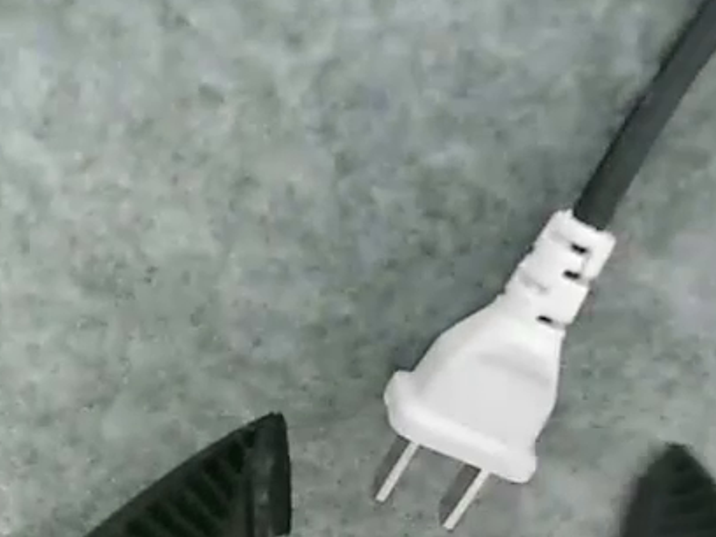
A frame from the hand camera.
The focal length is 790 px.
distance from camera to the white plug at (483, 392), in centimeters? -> The depth is 12.1 centimeters.
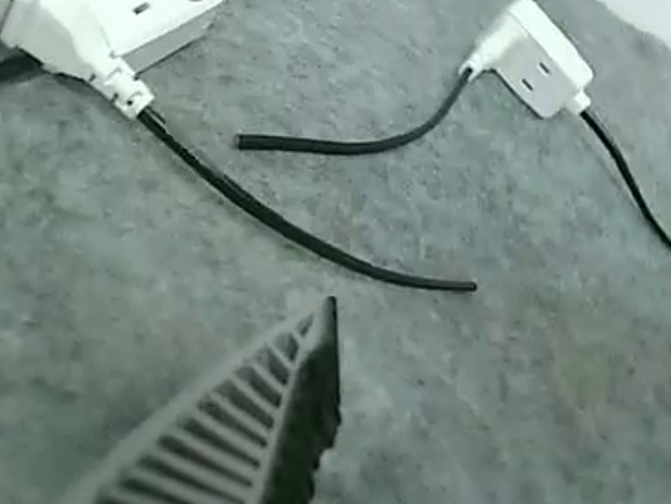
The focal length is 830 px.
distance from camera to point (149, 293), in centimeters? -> The depth is 21.2 centimeters.
